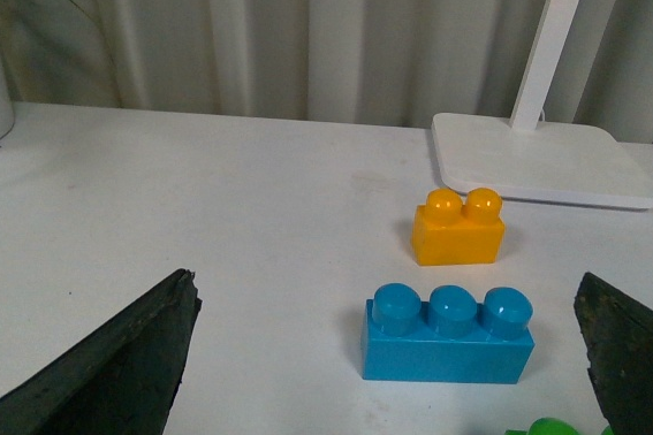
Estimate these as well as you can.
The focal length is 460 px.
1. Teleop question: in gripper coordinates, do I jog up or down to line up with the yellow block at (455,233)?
For pointing at the yellow block at (455,233), the required vertical shift in gripper coordinates is down.
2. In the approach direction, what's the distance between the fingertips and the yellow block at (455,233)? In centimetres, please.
The forward distance from the fingertips along the approach axis to the yellow block at (455,233) is 21.5 centimetres.
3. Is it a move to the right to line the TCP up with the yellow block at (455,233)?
yes
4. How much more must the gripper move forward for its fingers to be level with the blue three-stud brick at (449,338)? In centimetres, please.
The gripper's remaining advance to be level with the blue three-stud brick at (449,338) is 10.8 centimetres.
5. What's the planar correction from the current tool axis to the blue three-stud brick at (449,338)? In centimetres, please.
To line the gripper up with the blue three-stud brick at (449,338) in its own frame, it should move 5.3 centimetres to the right and 13.0 centimetres down.
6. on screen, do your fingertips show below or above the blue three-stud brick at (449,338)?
The fingertips appear above the blue three-stud brick at (449,338) in the photo.
